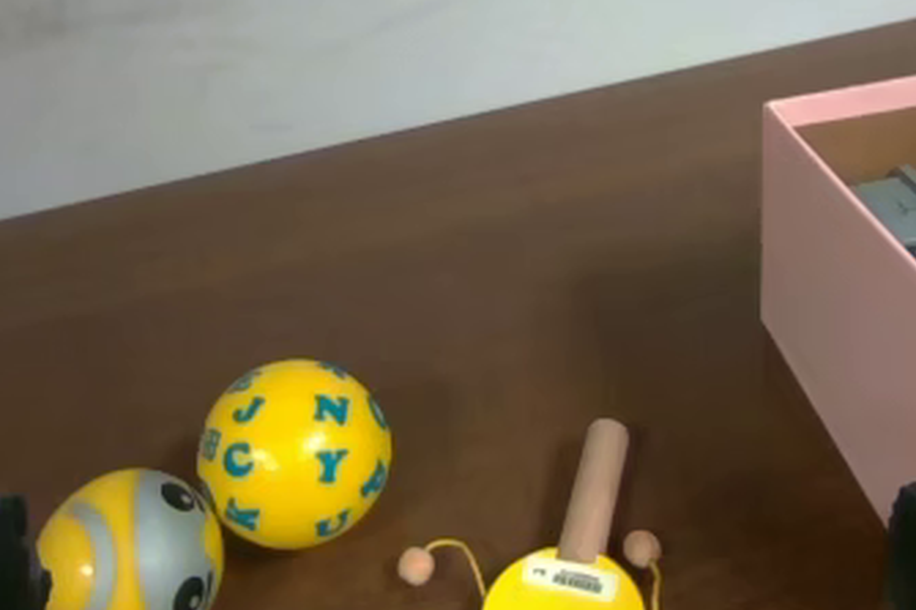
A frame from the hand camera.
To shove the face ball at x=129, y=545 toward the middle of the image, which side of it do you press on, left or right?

Left

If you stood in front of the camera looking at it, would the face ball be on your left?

No

